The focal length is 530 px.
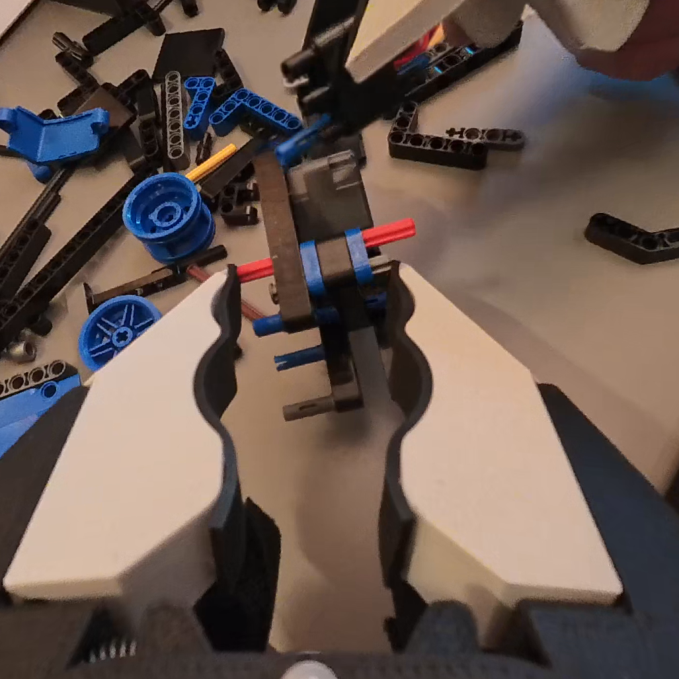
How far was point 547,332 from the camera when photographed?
180 mm

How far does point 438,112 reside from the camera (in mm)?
224

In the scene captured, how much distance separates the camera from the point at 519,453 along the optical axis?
0.081 meters

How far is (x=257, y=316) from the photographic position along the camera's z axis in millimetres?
194

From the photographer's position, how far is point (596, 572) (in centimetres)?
6.6

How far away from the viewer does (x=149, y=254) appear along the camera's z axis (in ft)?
0.712

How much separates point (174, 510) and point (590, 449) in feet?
0.200

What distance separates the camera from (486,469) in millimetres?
78

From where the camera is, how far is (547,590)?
0.064m

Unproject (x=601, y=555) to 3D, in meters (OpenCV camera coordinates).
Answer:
(0.032, 0.026, 0.068)

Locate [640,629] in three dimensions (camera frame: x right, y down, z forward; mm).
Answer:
(33, 32, 61)

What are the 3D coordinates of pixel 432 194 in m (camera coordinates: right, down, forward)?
(0.035, -0.056, 0.208)

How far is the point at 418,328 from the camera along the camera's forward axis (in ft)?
0.353
